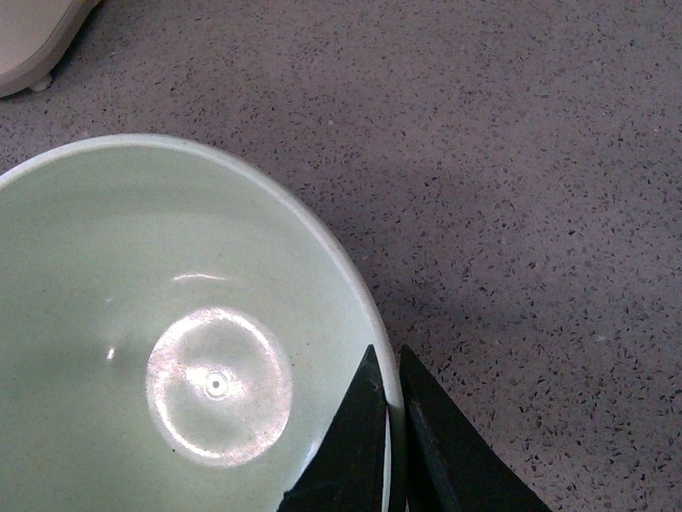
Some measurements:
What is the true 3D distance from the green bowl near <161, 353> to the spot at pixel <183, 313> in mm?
17mm

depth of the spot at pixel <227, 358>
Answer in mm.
148mm

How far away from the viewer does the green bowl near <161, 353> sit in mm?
150mm

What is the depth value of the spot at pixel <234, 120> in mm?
224mm

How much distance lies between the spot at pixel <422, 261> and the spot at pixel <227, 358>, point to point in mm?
92mm

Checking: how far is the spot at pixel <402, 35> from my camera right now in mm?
235mm

